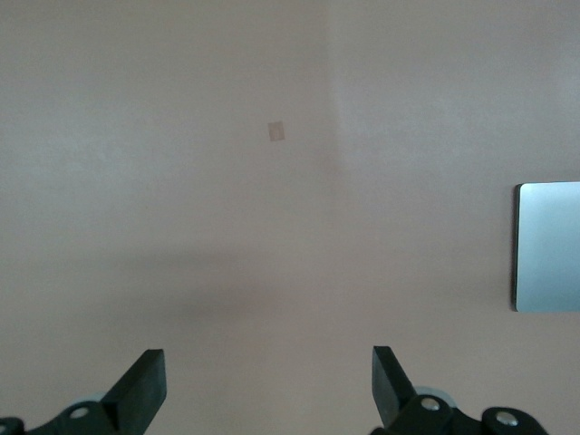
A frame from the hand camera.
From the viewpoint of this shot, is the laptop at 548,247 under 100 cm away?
yes

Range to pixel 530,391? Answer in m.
Pixel 530,391 sits about 0.589 m away.

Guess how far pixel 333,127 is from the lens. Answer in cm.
Around 55.7 cm.

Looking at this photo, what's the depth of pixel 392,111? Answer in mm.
Close to 550 mm.

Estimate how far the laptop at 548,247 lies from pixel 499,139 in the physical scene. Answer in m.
Straight line: 0.191 m.

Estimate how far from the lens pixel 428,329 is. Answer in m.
Approximately 0.586 m.

